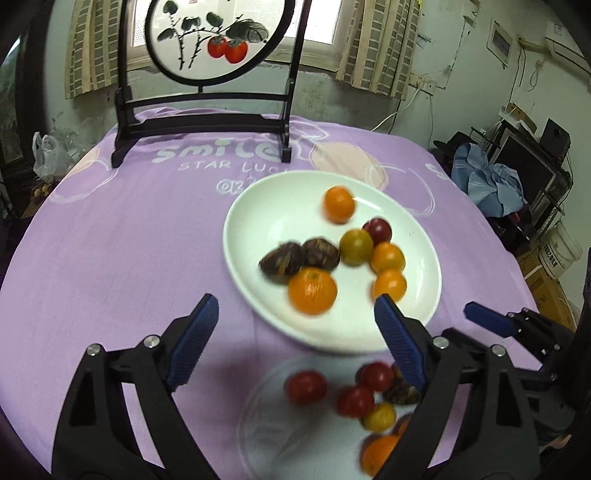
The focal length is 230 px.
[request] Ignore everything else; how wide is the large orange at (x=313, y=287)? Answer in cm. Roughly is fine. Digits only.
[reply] 4
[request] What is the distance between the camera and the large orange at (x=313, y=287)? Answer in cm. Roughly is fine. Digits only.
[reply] 18
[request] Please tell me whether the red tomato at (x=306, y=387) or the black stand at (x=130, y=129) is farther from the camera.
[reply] black stand
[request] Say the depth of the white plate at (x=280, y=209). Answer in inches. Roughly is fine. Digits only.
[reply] 11
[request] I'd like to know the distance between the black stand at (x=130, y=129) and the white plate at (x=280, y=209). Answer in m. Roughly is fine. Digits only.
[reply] 0.38
